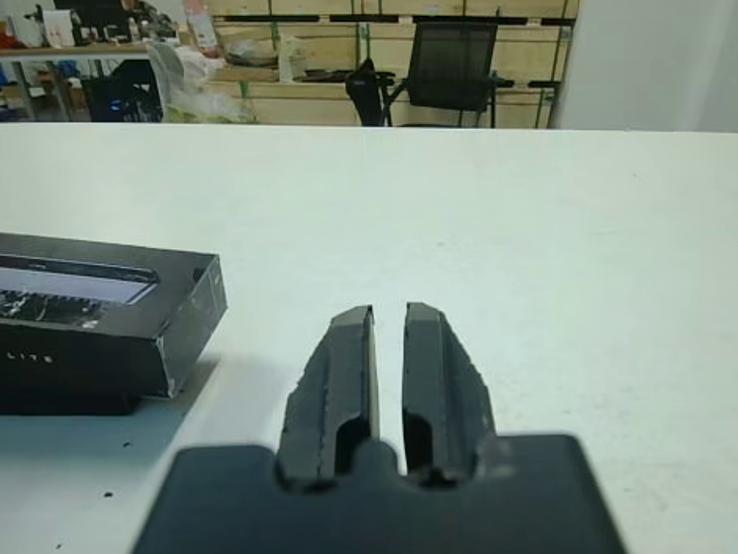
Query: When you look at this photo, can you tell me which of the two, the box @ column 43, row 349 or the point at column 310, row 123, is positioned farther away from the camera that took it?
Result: The point at column 310, row 123, it's more distant.
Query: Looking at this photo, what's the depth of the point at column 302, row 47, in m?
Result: Its depth is about 2.861 m.
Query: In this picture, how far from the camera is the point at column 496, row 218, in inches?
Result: The camera is 13.7 in from the point at column 496, row 218.
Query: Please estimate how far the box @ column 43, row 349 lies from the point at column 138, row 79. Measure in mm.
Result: About 4188 mm apart.
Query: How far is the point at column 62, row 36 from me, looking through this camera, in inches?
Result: Roughly 134.4 in from the viewpoint.
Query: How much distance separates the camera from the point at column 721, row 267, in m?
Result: Depth: 0.273 m.
